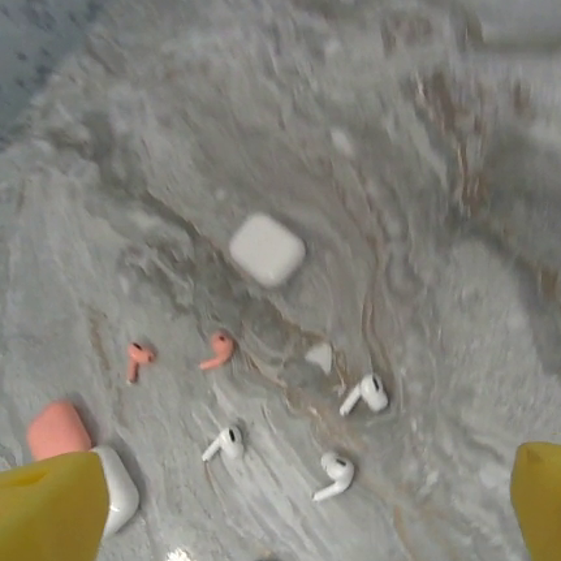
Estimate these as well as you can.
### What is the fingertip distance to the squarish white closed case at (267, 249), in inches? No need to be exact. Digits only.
12

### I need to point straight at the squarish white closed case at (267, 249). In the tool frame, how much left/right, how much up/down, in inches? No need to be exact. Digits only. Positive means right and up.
-1, -3

